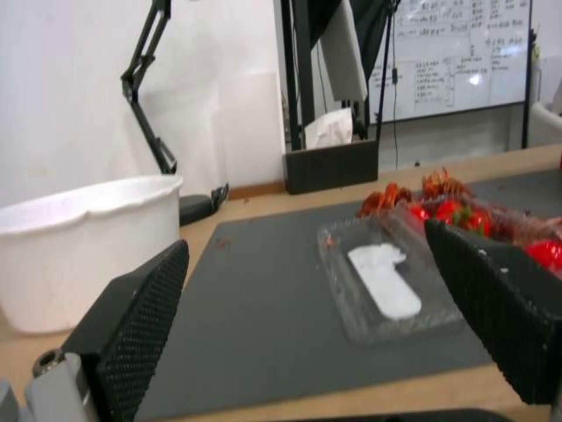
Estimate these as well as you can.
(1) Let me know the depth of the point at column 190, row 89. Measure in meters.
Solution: Somewhere near 0.742 m.
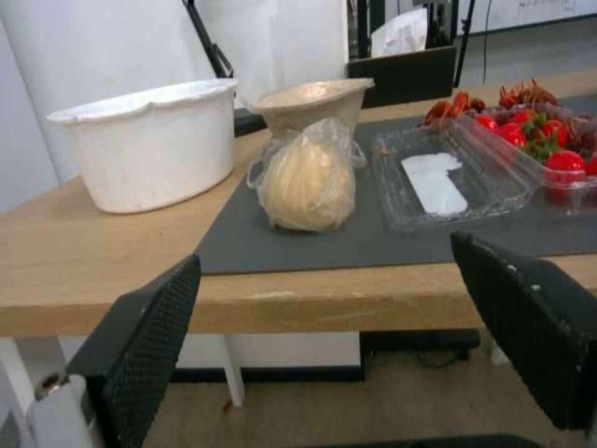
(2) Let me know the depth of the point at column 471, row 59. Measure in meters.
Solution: Somewhere near 2.399 m.
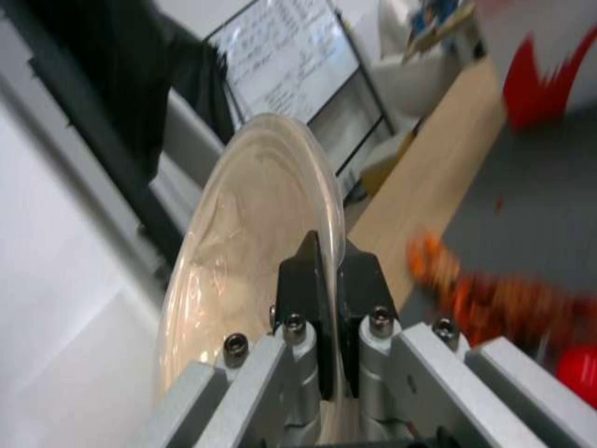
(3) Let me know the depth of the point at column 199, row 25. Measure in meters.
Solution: Somewhere near 2.358 m.
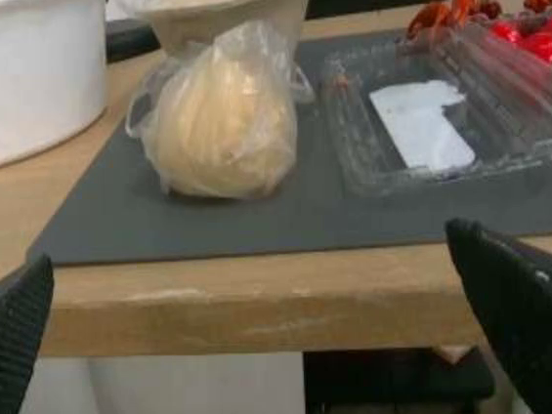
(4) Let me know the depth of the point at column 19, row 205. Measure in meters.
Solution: Somewhere near 0.282 m.
